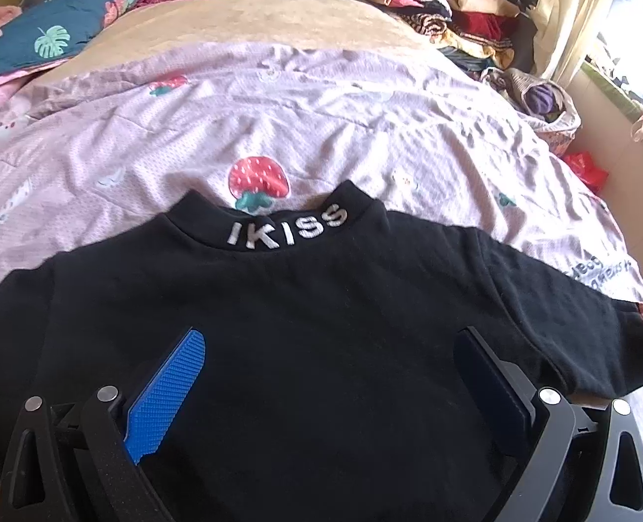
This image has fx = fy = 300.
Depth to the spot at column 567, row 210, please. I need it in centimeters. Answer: 33.0 cm.
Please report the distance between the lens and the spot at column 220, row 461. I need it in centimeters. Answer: 13.3 cm.
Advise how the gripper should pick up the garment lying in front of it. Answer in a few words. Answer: Pinch a fabric edge and lift gently.
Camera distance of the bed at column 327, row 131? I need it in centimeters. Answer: 32.5 cm.
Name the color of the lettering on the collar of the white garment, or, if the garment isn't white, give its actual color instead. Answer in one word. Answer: Black
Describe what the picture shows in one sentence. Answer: A black garment with white letters on its collar lies spread out on a pale, strawberry-printed sheet on a bed, with gripper jaws in the foreground and a pile of clothes in the background.
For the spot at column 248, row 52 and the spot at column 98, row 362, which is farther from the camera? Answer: The spot at column 248, row 52.
